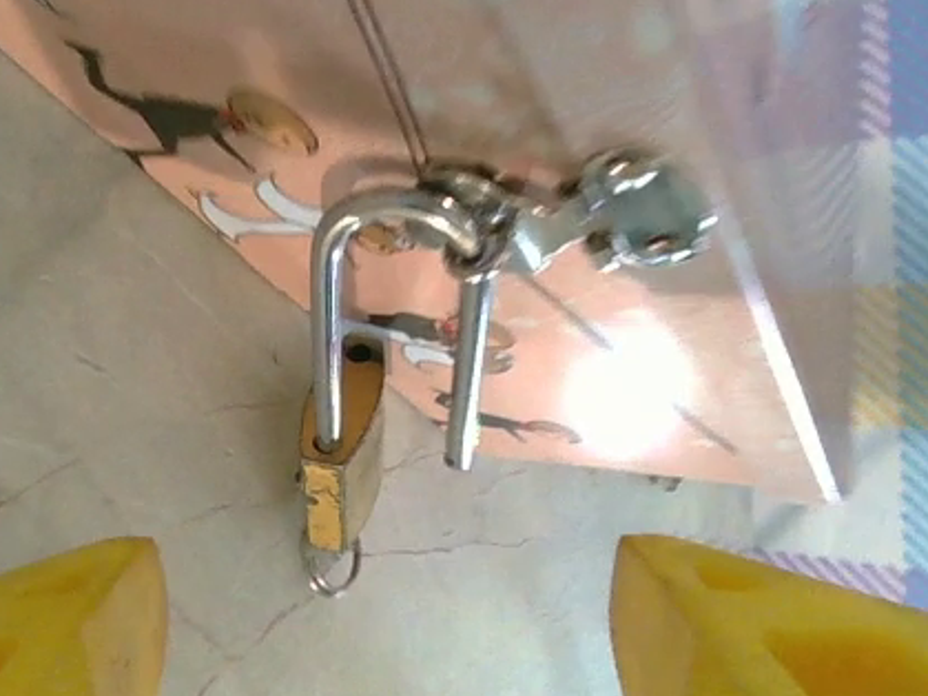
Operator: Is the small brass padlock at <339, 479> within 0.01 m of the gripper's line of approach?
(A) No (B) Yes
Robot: A
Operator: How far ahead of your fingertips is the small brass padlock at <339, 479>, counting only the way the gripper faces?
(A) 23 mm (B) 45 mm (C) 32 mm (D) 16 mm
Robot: B
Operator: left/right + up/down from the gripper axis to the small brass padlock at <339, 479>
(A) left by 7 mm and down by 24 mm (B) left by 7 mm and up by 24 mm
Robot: A
